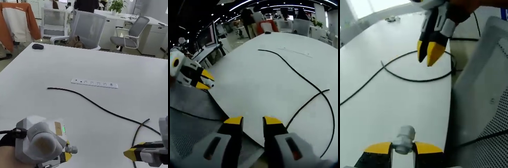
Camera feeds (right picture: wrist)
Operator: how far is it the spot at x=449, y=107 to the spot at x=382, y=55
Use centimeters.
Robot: ~46 cm.
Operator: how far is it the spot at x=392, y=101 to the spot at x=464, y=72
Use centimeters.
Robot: ~23 cm.
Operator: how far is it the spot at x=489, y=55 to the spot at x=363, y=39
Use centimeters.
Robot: ~112 cm.
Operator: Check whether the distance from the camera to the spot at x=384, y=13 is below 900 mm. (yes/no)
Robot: No.
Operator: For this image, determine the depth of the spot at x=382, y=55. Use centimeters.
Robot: ~57 cm.
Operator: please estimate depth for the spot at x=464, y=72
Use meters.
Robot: ~0.29 m.
